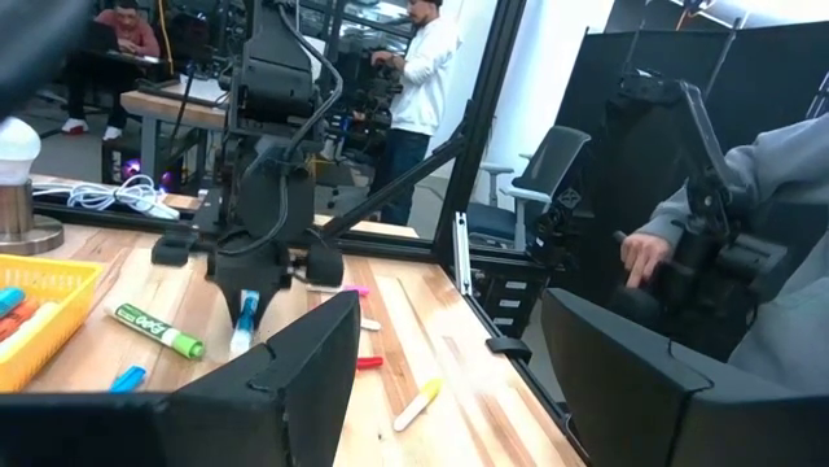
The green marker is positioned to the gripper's left.
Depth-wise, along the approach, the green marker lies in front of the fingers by 26.9 centimeters.
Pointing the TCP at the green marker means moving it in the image down.
